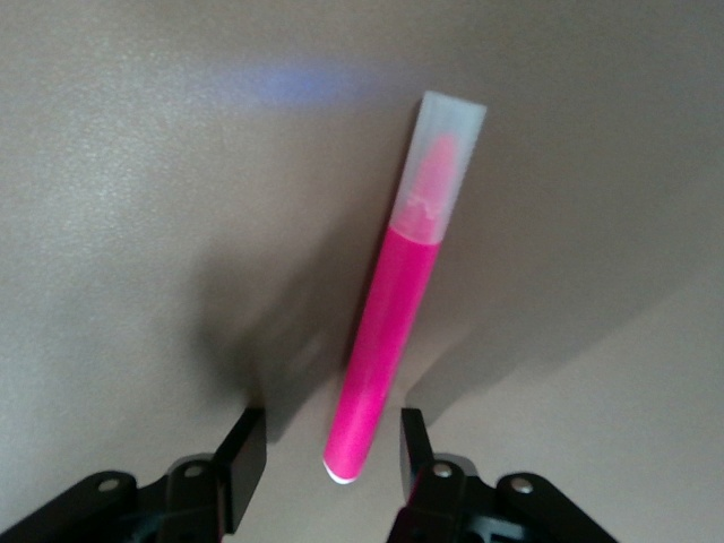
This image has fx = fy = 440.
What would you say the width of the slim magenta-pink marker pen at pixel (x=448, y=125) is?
around 1.5cm
